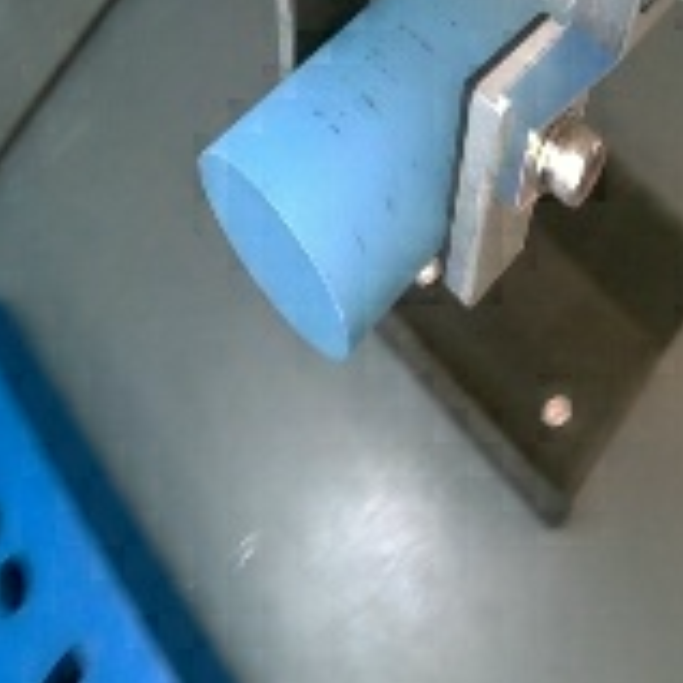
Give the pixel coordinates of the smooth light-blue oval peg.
column 367, row 143

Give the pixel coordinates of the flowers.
The camera can't see the flowers from here.

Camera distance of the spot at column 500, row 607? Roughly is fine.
296 millimetres

